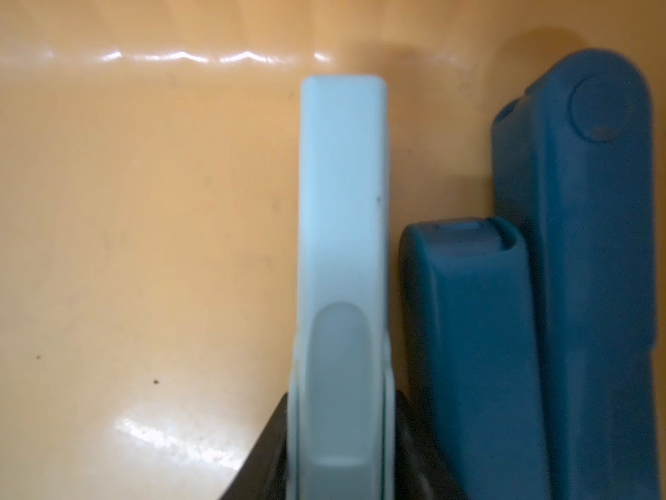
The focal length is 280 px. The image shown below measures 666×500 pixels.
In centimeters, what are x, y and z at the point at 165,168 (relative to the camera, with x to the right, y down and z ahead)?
(-5.6, -2.5, 9.6)

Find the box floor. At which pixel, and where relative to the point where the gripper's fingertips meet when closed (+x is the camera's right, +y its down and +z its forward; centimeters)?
(123, 216), offset (-7.5, -6.1, 0.2)

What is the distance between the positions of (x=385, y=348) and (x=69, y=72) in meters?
0.129

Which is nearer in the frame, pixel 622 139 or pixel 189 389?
pixel 622 139

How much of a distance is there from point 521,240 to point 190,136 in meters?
0.105

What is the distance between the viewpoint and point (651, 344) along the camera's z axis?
0.068 m

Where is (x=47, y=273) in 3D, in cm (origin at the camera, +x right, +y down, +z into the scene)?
(-9.6, 0.7, 9.9)

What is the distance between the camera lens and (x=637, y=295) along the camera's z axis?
0.067m

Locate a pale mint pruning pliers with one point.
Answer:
[342,216]

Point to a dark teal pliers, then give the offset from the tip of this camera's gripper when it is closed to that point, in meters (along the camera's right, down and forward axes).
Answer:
(578, 259), offset (0.057, -0.048, -0.028)

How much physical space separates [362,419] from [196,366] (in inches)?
2.53

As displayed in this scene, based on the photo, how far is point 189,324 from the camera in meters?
0.098

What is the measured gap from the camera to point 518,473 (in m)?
0.065

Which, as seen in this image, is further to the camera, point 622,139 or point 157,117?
point 157,117

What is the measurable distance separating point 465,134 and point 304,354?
8.4 centimetres

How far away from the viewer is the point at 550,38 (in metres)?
0.082

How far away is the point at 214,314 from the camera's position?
0.319 ft

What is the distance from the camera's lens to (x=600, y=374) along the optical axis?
0.067m

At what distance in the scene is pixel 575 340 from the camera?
0.067 metres
